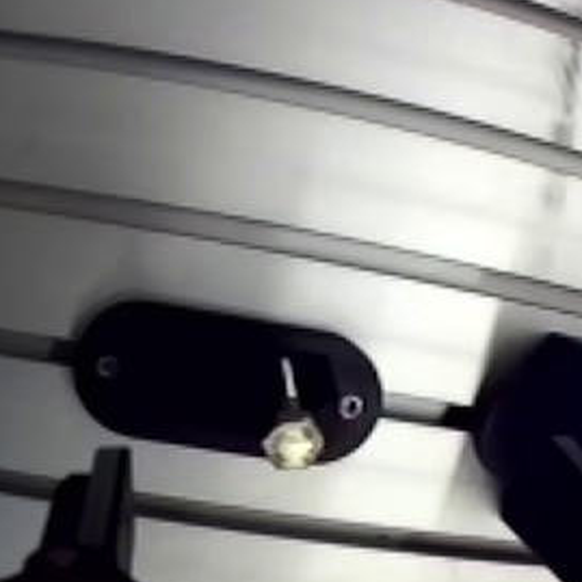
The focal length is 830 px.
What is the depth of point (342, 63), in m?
0.260
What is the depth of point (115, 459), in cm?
16.0
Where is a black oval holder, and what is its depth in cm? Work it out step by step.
Pixel: (178, 364)
Opposite edges: (72, 357), (379, 410)
Span in pixels = sqrt((379 - 72)**2 + (410 - 357)**2) = 312 px
Actual span ~ 10.4 cm
Distance from the camera = focal length * actual span / span in pixels = 830 * 10.4 / 312 = 27.7 cm
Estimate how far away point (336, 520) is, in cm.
30.2
